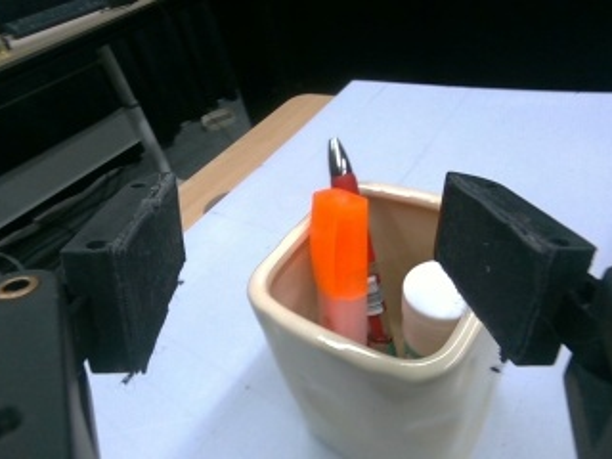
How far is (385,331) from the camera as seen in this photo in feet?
0.601

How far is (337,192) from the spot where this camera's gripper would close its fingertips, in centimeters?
5.9

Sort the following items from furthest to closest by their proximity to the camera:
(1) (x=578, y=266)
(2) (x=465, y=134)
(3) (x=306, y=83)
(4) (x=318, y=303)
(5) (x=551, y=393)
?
(3) (x=306, y=83) > (2) (x=465, y=134) > (5) (x=551, y=393) > (4) (x=318, y=303) > (1) (x=578, y=266)

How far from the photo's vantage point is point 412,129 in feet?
1.405

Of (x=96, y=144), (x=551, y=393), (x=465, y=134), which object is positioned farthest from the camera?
(x=96, y=144)

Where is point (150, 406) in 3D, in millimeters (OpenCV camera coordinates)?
(-94, 107, 245)

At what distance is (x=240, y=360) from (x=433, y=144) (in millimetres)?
271

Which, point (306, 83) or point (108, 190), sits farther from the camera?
point (108, 190)

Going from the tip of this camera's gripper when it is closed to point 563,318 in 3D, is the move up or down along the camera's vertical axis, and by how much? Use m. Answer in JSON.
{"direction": "down", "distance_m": 0.020}

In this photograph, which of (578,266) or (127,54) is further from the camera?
(127,54)

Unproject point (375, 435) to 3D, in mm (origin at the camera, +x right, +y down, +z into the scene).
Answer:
(25, 73, 148)

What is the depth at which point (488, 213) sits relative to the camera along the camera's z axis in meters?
0.090

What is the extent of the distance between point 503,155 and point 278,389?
10.76 inches

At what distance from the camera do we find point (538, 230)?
80 millimetres

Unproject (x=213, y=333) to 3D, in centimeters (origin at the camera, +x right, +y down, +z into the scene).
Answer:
(-6.3, 7.1, 27.8)

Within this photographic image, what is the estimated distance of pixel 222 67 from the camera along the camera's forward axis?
2319 millimetres

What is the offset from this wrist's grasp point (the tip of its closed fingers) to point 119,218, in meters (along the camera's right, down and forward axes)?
(-0.038, 0.002, -0.025)

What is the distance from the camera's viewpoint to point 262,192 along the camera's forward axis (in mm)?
398

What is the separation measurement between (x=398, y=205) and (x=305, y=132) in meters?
0.309

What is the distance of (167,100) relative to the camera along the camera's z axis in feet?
6.794

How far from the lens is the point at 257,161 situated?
18.76 inches

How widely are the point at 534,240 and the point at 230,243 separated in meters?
0.290

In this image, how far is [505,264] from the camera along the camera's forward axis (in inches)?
3.33

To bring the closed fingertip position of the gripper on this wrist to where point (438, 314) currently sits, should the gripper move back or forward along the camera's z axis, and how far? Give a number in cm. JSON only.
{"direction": "forward", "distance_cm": 2.7}

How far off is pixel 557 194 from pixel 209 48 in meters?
2.226

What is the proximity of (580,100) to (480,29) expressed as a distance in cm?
67.3

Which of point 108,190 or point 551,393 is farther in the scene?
point 108,190
